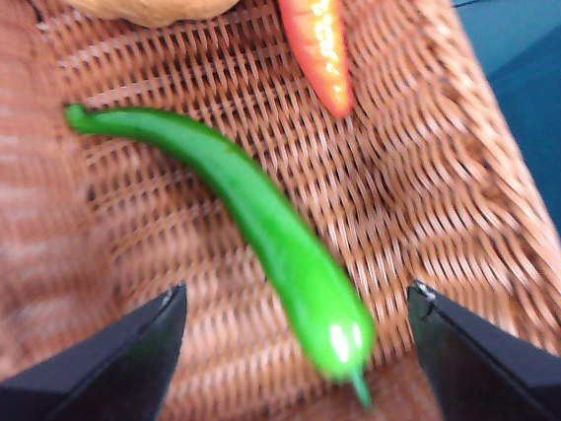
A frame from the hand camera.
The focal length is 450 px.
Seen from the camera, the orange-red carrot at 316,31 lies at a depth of 19.6 cm.
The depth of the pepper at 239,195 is 18.7 cm.
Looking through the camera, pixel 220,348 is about 20.3 cm away.
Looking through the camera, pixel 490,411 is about 8.8 cm away.
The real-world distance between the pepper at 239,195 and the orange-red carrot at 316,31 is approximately 8.1 cm.
